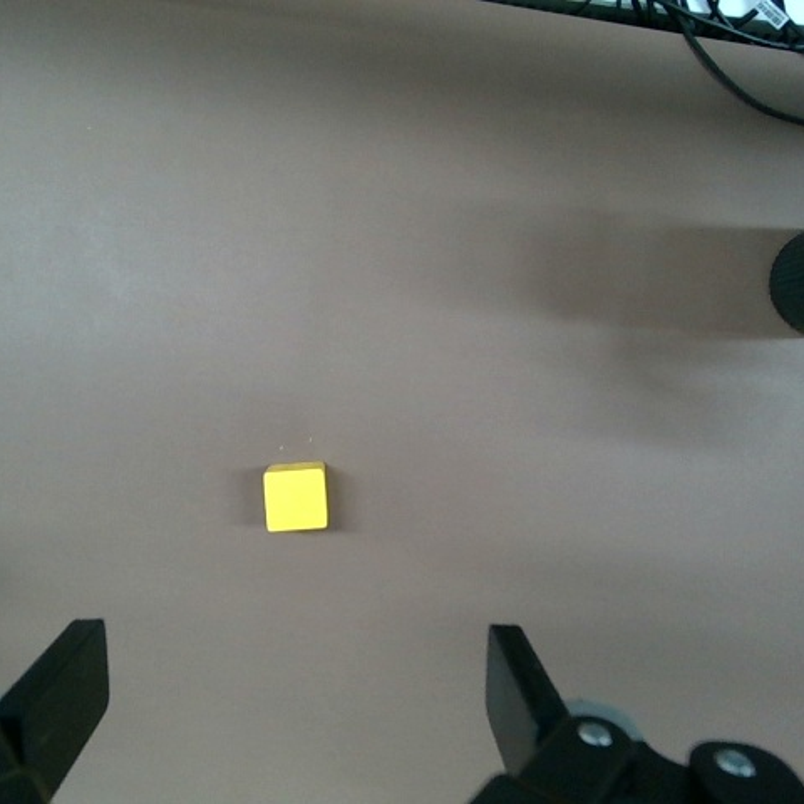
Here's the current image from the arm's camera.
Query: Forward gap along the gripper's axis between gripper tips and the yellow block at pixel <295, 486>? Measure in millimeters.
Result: Close to 359 millimeters.
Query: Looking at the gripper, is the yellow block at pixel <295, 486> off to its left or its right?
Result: The yellow block at pixel <295, 486>? left.
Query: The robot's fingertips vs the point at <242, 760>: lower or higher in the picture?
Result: The robot's fingertips are higher in the picture.
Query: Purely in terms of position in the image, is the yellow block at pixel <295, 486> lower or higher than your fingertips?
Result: The yellow block at pixel <295, 486> is higher in the image.
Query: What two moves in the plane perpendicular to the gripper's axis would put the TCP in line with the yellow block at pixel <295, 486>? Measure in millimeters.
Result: It's 27 millimeters to the left and 48 millimeters down in the gripper's frame.
